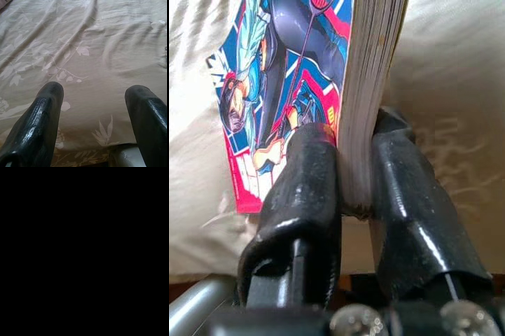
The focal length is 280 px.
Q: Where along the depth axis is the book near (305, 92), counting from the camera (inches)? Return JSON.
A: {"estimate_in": 5.0}
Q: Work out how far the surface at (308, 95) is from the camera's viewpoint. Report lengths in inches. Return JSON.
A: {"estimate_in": 4.9}
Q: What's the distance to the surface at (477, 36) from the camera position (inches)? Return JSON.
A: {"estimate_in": 5.1}
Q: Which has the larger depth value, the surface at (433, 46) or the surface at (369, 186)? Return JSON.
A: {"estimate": "surface at (433, 46)"}
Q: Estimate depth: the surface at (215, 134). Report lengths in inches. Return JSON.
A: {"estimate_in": 10.2}
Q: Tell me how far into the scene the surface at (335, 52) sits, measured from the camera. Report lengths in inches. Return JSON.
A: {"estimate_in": 3.8}
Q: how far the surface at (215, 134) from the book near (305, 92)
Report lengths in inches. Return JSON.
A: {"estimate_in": 6.5}
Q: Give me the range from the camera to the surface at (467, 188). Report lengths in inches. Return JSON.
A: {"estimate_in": 5.1}
